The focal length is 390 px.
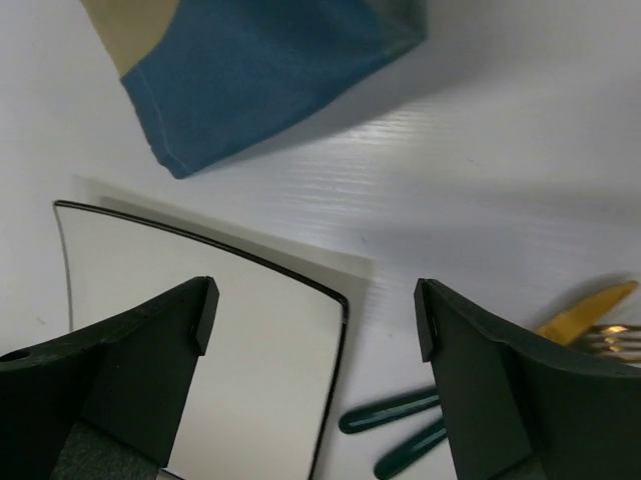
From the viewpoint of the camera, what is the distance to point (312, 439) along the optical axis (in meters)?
0.278

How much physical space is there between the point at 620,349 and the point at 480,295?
7.1cm

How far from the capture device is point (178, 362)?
0.121 metres

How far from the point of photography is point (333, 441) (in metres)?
0.274

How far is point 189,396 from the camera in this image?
11.97 inches

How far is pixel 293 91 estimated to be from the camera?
185 millimetres

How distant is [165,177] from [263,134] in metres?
0.090

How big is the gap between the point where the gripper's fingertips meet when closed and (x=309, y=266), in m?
0.094

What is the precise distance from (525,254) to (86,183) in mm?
290

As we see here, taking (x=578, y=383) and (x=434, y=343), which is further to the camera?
(x=434, y=343)

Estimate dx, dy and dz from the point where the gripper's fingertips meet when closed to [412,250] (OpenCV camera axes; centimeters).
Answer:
(5.2, -1.2, 7.1)

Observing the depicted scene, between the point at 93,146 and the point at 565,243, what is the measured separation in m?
0.297

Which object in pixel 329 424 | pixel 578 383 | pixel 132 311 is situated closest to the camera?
pixel 578 383

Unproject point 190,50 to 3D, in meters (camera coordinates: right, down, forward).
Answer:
(-0.072, -0.097, 0.203)

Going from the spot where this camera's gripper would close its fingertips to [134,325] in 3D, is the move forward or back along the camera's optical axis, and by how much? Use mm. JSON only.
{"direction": "back", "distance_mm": 52}

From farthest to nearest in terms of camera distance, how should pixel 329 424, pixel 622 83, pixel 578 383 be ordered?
pixel 329 424 > pixel 622 83 > pixel 578 383

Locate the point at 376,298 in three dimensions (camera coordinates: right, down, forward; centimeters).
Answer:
(2.8, 3.7, 23.5)

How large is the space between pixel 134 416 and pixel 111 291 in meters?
0.223

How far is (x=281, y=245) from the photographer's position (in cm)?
24.5

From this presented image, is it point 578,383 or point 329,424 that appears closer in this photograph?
point 578,383

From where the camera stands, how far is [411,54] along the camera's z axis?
18.9 centimetres

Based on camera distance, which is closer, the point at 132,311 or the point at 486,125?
the point at 132,311

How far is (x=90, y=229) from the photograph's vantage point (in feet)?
0.879

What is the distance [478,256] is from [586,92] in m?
0.091

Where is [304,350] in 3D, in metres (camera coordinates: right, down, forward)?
(-0.015, 0.072, 0.248)

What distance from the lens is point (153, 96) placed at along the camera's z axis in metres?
0.230

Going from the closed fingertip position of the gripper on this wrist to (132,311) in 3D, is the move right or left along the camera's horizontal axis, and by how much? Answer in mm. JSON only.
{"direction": "left", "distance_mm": 48}
